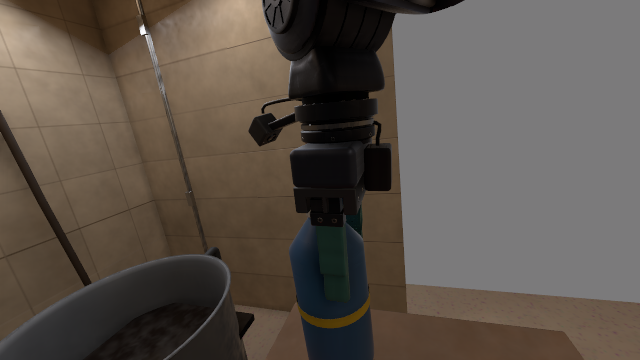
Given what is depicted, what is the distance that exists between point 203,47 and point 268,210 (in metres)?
0.985

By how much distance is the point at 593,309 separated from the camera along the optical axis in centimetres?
141.8

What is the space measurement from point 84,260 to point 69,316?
58.4cm

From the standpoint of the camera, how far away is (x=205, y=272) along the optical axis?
3.748ft

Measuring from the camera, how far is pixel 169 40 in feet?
4.625

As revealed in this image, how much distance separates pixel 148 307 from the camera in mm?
1162

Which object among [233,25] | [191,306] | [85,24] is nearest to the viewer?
[191,306]

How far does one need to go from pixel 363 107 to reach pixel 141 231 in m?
2.022

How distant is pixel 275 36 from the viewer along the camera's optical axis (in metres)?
0.186

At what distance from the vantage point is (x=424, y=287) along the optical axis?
1764mm

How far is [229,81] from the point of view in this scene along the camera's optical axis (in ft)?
4.490

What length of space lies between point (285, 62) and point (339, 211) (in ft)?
4.089

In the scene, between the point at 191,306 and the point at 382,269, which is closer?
the point at 191,306

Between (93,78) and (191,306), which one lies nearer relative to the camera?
(191,306)

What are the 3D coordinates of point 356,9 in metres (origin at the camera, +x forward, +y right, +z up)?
(0.160, 0.024, 0.111)

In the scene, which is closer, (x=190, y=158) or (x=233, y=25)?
(x=233, y=25)

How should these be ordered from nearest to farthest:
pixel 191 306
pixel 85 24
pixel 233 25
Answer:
pixel 191 306, pixel 233 25, pixel 85 24

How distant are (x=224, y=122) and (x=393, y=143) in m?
0.962

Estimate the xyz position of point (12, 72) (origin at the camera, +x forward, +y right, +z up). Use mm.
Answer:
(1172, -1456, 509)

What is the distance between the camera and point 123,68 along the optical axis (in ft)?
5.119

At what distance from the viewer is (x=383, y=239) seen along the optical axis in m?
1.353

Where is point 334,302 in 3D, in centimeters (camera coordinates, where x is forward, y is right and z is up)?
(22.5, 1.3, -11.1)

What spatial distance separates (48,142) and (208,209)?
0.855 meters
